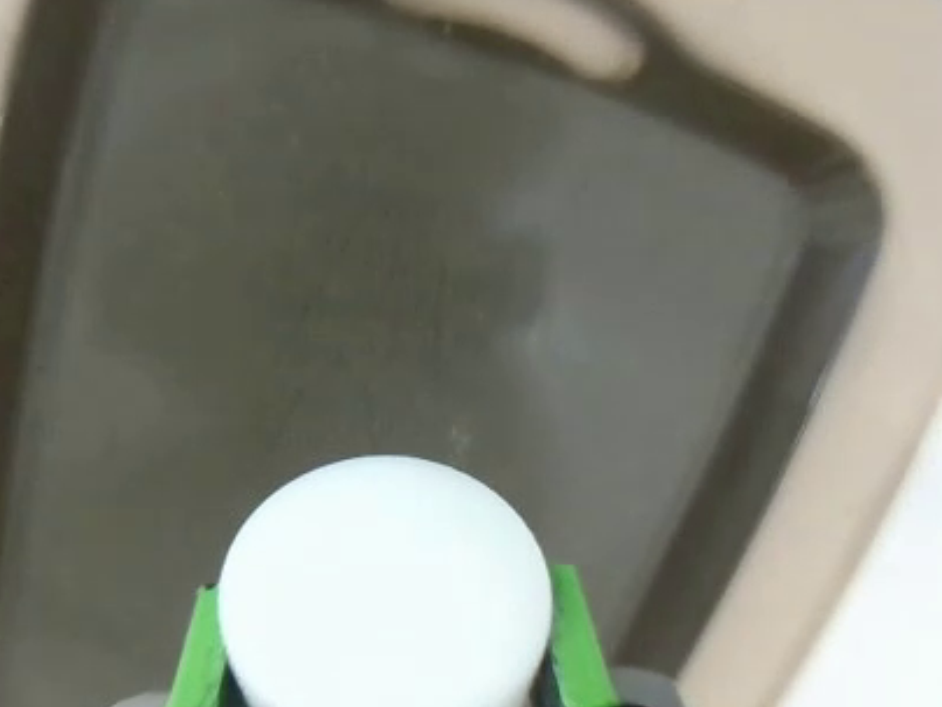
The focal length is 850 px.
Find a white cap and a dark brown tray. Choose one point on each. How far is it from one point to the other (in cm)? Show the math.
White cap: at (385, 607), depth ≈ 12.8 cm
Dark brown tray: at (308, 222), depth ≈ 27.1 cm
Difference across the image ≈ 9.9 cm
Depth difference = 27.1 - 12.8 = 14.3 cm
Straight-line distance = √(difference across the image² + depth difference²) = √(9.9² + 14.3²) = 17.4 cm
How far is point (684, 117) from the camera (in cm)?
25.5
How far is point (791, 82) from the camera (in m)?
0.257
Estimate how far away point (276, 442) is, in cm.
30.0
